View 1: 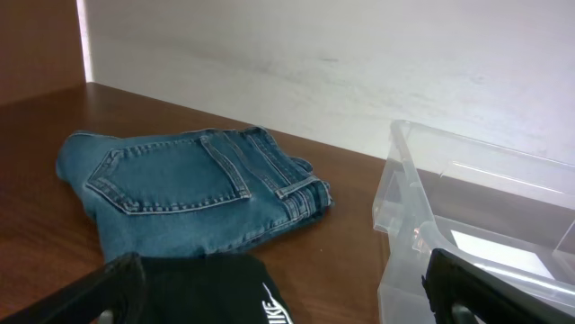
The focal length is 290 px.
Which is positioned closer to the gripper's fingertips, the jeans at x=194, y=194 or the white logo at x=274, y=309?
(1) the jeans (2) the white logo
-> 2
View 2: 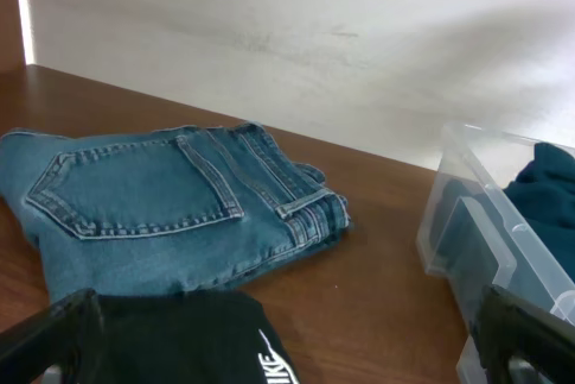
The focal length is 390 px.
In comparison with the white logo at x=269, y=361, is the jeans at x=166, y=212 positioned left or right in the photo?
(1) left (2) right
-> 1
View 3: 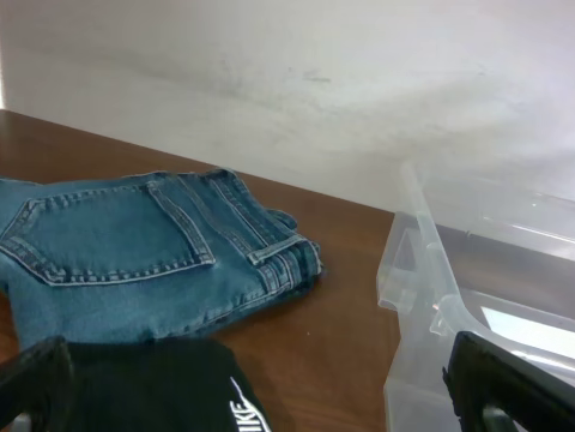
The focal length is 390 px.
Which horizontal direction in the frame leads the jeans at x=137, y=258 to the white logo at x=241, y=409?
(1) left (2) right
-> 2
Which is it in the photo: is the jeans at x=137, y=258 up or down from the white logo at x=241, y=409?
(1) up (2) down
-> 1
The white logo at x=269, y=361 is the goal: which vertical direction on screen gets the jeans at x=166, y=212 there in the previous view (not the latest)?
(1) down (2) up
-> 1
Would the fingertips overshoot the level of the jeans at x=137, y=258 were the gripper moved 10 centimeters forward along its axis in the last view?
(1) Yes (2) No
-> 2
